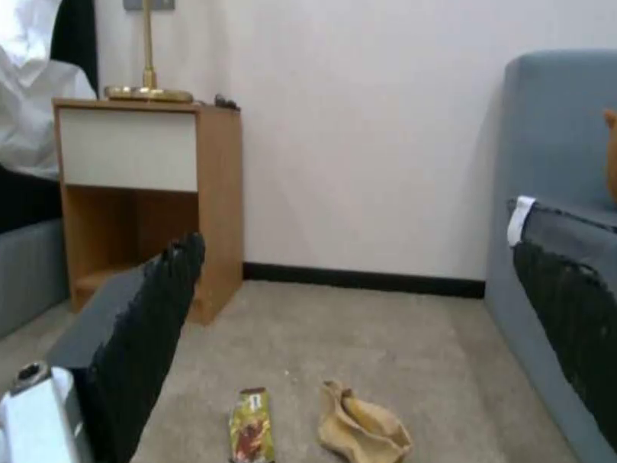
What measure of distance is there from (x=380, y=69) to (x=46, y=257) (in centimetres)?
104.4

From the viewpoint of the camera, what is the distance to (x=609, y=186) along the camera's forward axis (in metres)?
0.726

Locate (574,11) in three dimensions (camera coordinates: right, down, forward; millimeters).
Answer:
(777, -481, 1052)

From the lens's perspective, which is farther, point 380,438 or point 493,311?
point 493,311

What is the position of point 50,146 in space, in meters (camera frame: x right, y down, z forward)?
(-0.695, -0.171, 1.037)

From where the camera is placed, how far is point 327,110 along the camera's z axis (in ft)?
3.971

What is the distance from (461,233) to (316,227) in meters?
0.483

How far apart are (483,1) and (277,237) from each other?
848 millimetres

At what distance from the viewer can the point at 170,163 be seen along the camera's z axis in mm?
955

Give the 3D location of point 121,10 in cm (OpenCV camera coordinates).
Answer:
(-61.3, -54.6, 126.4)

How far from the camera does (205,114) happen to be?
0.969m

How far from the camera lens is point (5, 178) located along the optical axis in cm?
95.3

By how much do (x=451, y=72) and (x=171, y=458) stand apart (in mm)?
1069

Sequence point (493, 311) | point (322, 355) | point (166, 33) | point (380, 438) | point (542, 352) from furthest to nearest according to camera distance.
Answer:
point (166, 33) → point (493, 311) → point (322, 355) → point (542, 352) → point (380, 438)

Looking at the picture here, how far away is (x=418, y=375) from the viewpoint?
2.713 ft

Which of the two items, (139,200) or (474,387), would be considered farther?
(139,200)

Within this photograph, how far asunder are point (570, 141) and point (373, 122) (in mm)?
548

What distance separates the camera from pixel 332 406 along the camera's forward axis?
0.657 m

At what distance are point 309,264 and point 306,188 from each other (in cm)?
19.7

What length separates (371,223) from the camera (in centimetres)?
123.5

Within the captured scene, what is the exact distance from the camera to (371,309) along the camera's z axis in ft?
3.694

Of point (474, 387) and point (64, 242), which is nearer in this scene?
point (474, 387)

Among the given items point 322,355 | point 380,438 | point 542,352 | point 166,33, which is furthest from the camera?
point 166,33
